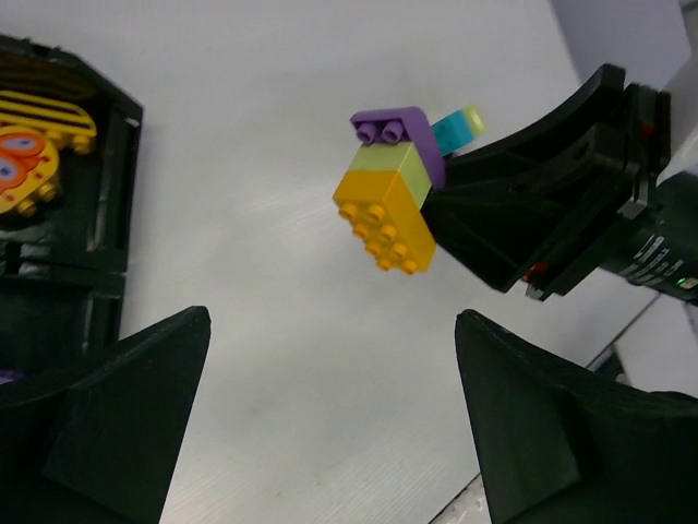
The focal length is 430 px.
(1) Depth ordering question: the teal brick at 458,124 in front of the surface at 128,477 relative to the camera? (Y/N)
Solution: N
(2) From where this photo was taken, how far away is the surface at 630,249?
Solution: 18.9cm
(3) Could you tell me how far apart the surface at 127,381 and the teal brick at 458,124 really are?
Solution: 37.0cm
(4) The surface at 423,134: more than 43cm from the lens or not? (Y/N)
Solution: N
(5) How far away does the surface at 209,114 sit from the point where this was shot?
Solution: 35.1cm
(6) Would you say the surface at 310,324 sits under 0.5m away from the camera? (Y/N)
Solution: Y
